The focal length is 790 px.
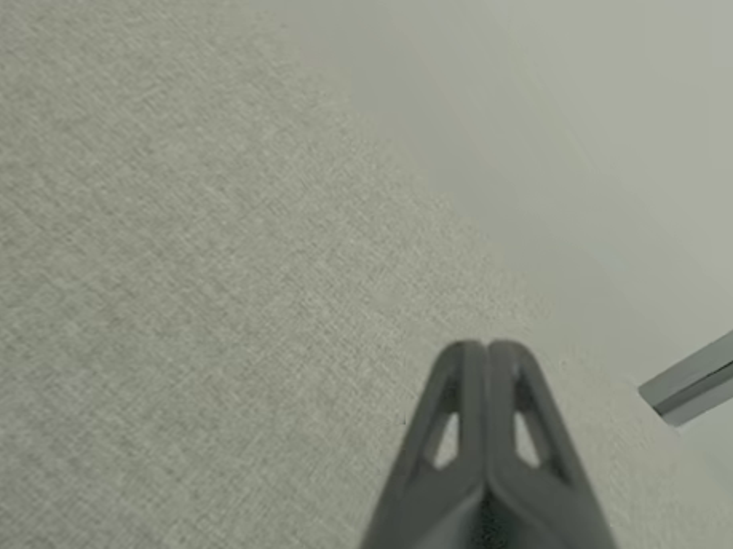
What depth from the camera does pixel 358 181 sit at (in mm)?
367

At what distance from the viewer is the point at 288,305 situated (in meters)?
0.274

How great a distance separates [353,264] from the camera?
1.038 ft

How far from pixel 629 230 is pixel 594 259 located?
1.77 inches

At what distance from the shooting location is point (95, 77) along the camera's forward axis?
28.5 cm

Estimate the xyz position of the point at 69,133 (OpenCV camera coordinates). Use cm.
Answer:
(-8.8, -4.3, 26.0)

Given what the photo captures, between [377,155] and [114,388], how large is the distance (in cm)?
22.0

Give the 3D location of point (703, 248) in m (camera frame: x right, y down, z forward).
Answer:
(0.308, -0.026, 0.684)

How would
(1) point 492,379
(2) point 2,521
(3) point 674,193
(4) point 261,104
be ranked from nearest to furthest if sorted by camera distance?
(1) point 492,379, (2) point 2,521, (4) point 261,104, (3) point 674,193

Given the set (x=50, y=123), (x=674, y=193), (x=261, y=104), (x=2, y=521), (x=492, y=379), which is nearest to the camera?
(x=492, y=379)

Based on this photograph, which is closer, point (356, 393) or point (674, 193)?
point (356, 393)

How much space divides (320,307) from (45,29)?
12.8 centimetres

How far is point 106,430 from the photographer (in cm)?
20.5

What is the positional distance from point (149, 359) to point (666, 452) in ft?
0.996

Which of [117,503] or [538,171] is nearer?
[117,503]

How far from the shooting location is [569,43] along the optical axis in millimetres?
657

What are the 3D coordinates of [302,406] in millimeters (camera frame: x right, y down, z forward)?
(-19, 41, 249)

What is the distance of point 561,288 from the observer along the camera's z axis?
2.464ft

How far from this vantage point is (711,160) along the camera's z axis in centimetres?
65.0

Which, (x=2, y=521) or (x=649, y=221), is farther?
(x=649, y=221)

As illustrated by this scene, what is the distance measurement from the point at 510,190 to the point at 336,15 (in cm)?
22.1

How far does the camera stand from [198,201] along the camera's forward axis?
27.8cm

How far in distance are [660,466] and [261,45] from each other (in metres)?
0.291
